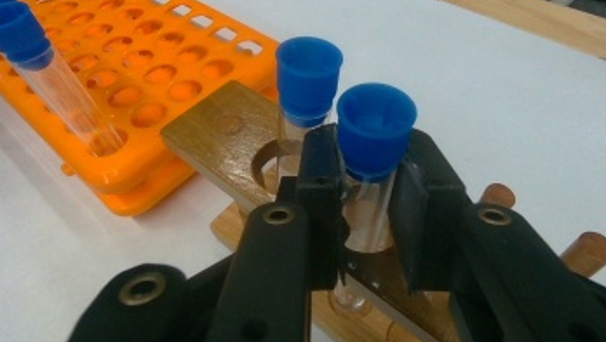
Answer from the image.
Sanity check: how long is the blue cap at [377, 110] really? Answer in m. 0.021 metres
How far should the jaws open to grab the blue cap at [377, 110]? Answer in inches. 0.6 inches
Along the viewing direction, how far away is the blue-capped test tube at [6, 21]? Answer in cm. 12.8 centimetres
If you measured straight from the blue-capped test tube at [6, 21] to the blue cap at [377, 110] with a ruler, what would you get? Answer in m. 0.133 metres
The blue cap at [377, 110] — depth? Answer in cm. 8.3 centimetres
